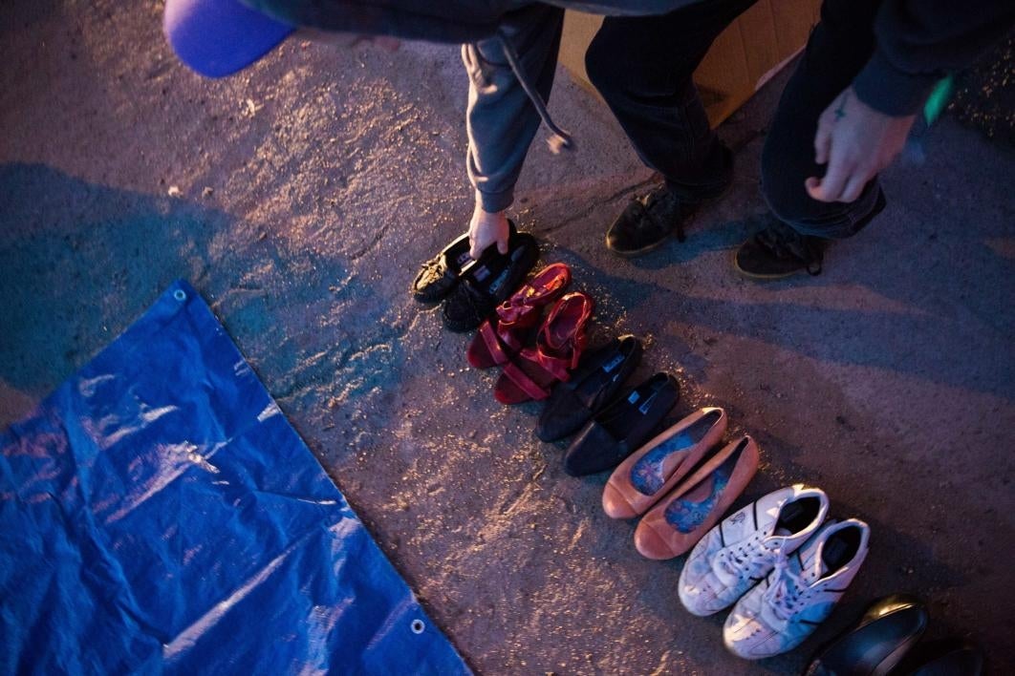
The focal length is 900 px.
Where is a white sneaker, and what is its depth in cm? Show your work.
Pixel: (748, 546)
Endpoints: (681, 601), (820, 489)
Size in the image = √((820 - 681)² + (601 - 489)²) = 179 px
Physical size ≈ 27.8 cm
Depth = focal length · physical size / size in the image = 900 · 27.8 / 179 = 139.8 cm
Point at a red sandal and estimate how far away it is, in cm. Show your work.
Pixel: (547, 352)
Endpoints: (508, 402), (591, 298)
Size in the image = √((591 - 508)² + (402 - 298)²) = 133 px
Physical size ≈ 22.6 cm
Depth = focal length · physical size / size in the image = 900 · 22.6 / 133 = 152.9 cm
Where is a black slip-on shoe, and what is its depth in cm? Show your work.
Pixel: (622, 426)
Endpoints: (568, 473), (676, 379)
Size in the image = √((676 - 568)² + (473 - 379)²) = 143 px
Physical size ≈ 23.8 cm
Depth = focal length · physical size / size in the image = 900 · 23.8 / 143 = 149.8 cm
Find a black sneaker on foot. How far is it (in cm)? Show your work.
Pixel: (649, 221)
Endpoints: (606, 247), (696, 201)
Size in the image = √((696 - 606)² + (247 - 201)²) = 101 px
Physical size ≈ 17.7 cm
Depth = focal length · physical size / size in the image = 900 · 17.7 / 101 = 157.7 cm
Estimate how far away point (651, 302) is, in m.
1.589
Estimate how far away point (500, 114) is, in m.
1.152
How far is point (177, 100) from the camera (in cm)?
184.8
